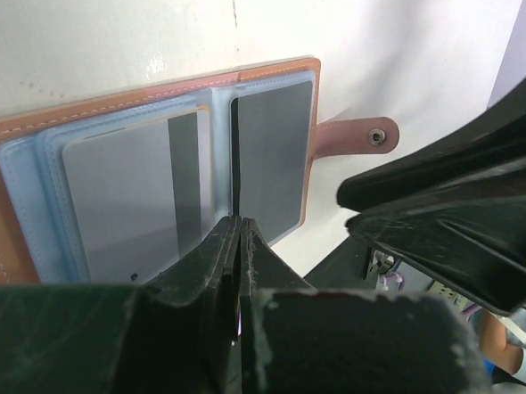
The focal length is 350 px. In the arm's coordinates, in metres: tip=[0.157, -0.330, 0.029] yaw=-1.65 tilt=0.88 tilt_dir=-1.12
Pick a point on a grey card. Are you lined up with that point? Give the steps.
Grey card: pixel (122, 202)
Going straight down, the gripper lands at: (219, 208)
Offset right in the image ≈ -0.044 m
Offset up in the image ≈ 0.025 m
Image right, in the arm's axes = (cos(yaw), sin(yaw)) = (cos(-1.65), sin(-1.65)) = (-0.079, -0.997)
Image up, in the arm's axes = (-sin(yaw), cos(yaw)) = (0.997, -0.079)
Move = offset right × image right + offset up × image up = -0.044 × (-0.079, -0.997) + 0.025 × (0.997, -0.079) = (0.028, 0.042) m
Goal = tip + move = (0.157, -0.330) + (0.028, 0.042) = (0.185, -0.288) m
Length of the move = √(0.028² + 0.042²) = 0.050 m
Lined up (within 0.02 m)? 0.050 ≥ 0.02, so no
